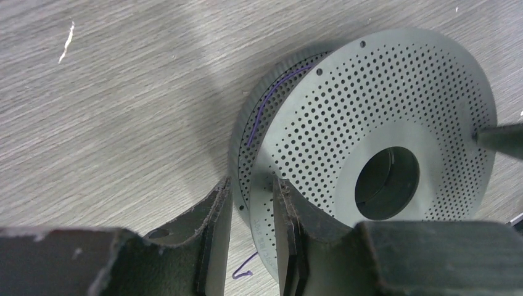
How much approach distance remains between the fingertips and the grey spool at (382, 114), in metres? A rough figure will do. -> 0.04 m
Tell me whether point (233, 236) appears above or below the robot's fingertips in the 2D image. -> below
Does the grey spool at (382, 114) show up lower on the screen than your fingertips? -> no
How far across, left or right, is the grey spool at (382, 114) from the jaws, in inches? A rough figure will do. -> 3 in right
